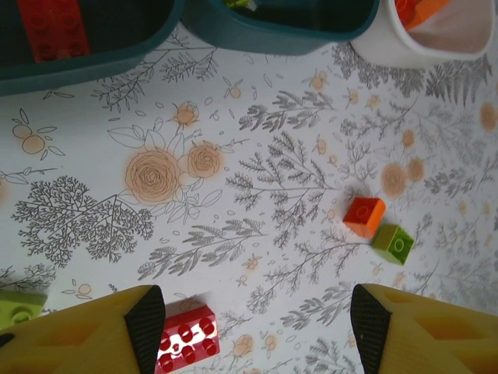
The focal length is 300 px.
If a robot mixed up left and right and fetched what it thought was the left one of the red brick at (x=187, y=340) and the orange brick at (x=363, y=215) in this image, which would it bring, the red brick at (x=187, y=340) or the orange brick at (x=363, y=215)?

the orange brick

Looking from the camera, where would a wedge on the red brick at (x=187, y=340) stop it from drifting sideways into the green brick at (x=393, y=244), right or left?

right

Which side of the image is free of the orange brick at (x=363, y=215), right or left?

left

If the gripper moves left in the camera's view, relative to the green brick at (x=393, y=244) is it heading toward it or away from it?

away from it

Suppose the image is a map with north at the bottom. Is the orange brick at (x=363, y=215) north of the red brick at (x=187, y=340)?

no

